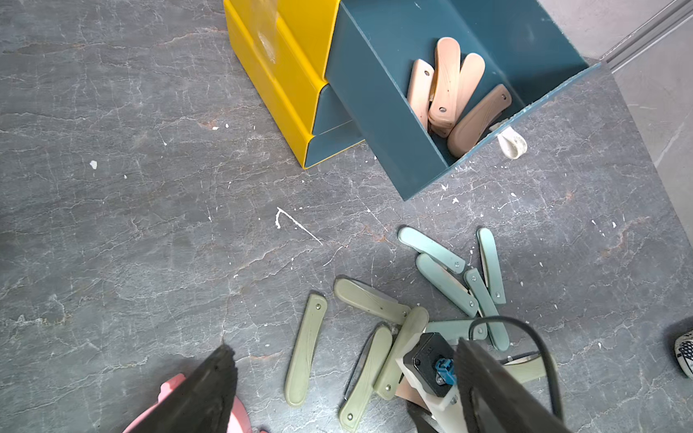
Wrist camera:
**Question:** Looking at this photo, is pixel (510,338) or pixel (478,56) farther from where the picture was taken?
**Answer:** pixel (510,338)

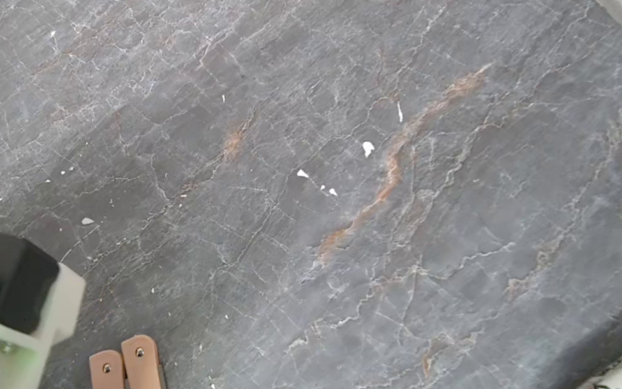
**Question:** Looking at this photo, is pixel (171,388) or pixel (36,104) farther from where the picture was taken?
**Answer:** pixel (36,104)

